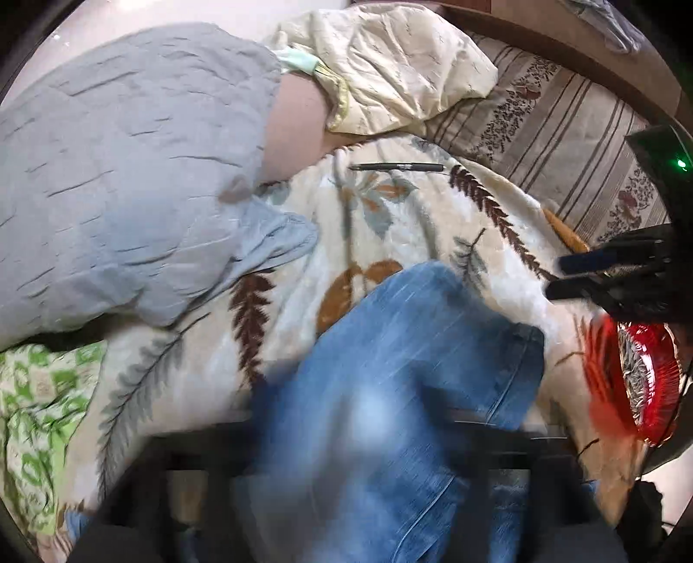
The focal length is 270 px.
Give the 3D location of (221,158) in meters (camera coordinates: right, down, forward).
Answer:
(-0.116, -0.131, 0.205)

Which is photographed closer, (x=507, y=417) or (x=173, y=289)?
(x=507, y=417)

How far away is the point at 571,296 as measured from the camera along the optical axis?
0.140 m

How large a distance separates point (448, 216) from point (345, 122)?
0.770 ft

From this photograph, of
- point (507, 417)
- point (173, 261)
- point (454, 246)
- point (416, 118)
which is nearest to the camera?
point (507, 417)

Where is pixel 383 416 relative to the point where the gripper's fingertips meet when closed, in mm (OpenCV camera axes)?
(25, 43, 30)

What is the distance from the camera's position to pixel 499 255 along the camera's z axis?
0.916 ft

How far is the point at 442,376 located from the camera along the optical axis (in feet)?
0.583

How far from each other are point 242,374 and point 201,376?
4.1cm

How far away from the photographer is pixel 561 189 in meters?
0.284

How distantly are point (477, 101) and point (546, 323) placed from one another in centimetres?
40.3

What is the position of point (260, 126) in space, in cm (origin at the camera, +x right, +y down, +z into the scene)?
(-10.4, -21.0, 26.5)

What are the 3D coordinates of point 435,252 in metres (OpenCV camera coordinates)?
(0.100, -0.050, 0.279)

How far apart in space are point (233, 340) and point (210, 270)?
2.61 inches

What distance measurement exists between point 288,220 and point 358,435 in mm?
247

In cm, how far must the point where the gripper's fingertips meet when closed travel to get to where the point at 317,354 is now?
5.7

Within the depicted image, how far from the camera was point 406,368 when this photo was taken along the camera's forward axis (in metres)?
0.179

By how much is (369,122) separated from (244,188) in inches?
10.82

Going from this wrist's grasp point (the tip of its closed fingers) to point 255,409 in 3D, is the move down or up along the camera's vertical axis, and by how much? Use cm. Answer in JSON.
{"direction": "down", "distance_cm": 5.2}

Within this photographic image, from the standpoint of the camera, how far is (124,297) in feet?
0.566

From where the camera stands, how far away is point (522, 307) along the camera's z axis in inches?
9.55

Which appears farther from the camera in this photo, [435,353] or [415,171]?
[415,171]

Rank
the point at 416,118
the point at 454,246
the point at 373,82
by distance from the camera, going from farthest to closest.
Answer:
the point at 416,118
the point at 373,82
the point at 454,246

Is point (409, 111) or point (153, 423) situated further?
point (409, 111)

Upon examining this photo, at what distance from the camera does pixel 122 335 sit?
0.221m

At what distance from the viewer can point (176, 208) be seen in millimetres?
178

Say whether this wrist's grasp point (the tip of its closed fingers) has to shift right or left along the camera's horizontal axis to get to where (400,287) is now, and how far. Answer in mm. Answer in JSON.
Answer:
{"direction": "right", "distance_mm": 44}
